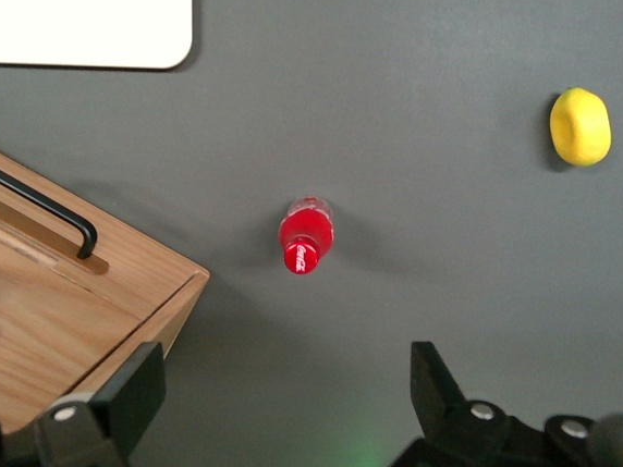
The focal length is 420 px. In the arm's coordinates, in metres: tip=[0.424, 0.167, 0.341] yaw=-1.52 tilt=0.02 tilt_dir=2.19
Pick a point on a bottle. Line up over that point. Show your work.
Bottle: pixel (307, 224)
Where the gripper would land: (301, 244)
Gap right in the image ≈ 0.003 m
Gap up in the image ≈ 0.006 m
Image right, in the arm's axes = (cos(yaw), sin(yaw)) = (cos(-1.52), sin(-1.52)) = (0.051, -0.999)
Image up, in the arm's axes = (-sin(yaw), cos(yaw)) = (0.999, 0.051)
Move = gap right × image right + gap up × image up = 0.003 × (0.051, -0.999) + 0.006 × (0.999, 0.051) = (0.006, -0.003) m
Target = tip + move = (0.424, 0.167) + (0.006, -0.003) = (0.430, 0.164) m
Distance to move = √(0.006² + (-0.003)²) = 0.007 m
Lined up before the move (within 0.02 m)? 0.007 < 0.02, so yes
